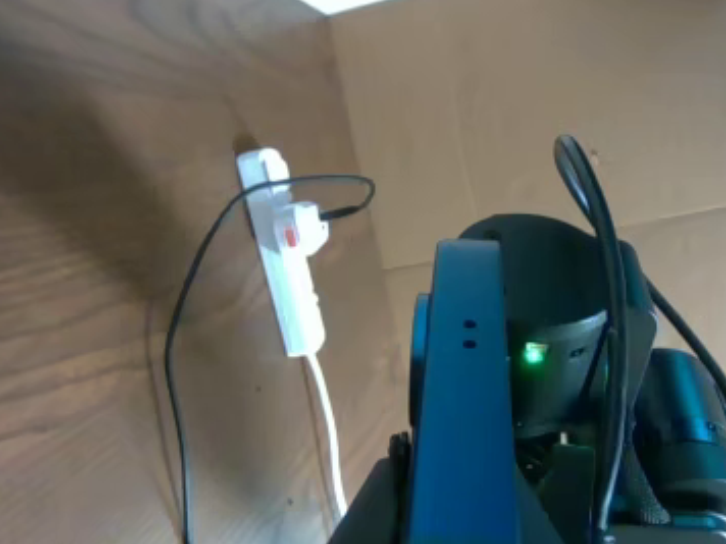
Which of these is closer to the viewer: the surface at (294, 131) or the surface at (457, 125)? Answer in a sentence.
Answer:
From the camera's viewpoint, the closer of the surface at (294, 131) and the surface at (457, 125) is the surface at (294, 131).
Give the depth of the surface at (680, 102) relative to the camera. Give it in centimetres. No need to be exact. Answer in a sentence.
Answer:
The surface at (680, 102) sits 90 cm from the camera.
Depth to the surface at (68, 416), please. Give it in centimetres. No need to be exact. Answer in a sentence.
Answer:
The depth of the surface at (68, 416) is 39 cm.
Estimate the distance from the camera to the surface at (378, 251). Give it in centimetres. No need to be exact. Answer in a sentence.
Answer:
The estimated depth of the surface at (378, 251) from the camera is 107 cm.
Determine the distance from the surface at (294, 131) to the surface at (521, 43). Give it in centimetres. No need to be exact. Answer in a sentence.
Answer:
distance from the surface at (294, 131) to the surface at (521, 43) is roughly 38 cm
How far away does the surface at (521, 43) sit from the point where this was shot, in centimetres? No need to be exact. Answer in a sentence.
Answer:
The estimated depth of the surface at (521, 43) from the camera is 95 cm.
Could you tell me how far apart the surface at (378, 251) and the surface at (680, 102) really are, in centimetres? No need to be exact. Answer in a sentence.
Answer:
The distance from the surface at (378, 251) to the surface at (680, 102) is 51 cm.
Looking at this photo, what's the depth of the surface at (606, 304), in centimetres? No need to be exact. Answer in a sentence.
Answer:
The range from the camera to the surface at (606, 304) is 20 cm.
